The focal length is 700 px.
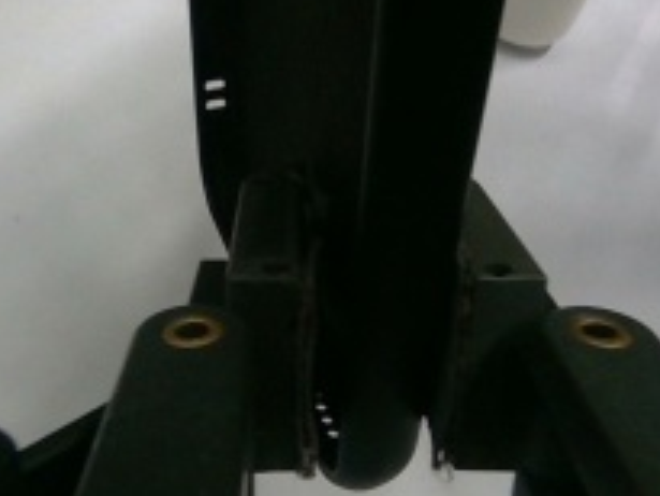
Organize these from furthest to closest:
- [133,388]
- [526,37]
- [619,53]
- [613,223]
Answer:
[619,53] > [526,37] > [613,223] > [133,388]

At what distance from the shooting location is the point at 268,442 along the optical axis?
8.4 cm

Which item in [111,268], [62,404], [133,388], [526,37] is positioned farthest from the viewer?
[526,37]

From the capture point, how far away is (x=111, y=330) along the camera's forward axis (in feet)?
0.63

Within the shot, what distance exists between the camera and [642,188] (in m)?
0.26

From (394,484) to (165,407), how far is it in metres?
0.13

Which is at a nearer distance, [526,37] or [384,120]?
[384,120]

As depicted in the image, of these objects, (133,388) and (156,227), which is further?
(156,227)

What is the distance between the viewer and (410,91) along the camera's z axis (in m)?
0.07

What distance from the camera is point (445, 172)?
71 millimetres

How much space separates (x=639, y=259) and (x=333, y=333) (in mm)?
187

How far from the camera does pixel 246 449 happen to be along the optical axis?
6.1 centimetres

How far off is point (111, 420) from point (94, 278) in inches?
5.86

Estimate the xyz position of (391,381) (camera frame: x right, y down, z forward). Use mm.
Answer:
(7, 16, 85)

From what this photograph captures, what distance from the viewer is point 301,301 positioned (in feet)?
0.27

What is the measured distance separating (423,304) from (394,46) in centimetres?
3.1

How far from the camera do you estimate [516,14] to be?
0.28 m

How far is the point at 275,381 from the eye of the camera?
0.08 metres

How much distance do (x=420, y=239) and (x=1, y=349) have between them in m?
0.15

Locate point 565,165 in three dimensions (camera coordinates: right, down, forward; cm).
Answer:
(8.7, -3.1, 26.3)

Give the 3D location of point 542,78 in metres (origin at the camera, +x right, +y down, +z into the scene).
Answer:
(0.088, -0.071, 0.293)

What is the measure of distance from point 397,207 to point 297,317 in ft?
0.06

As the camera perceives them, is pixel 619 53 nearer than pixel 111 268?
No
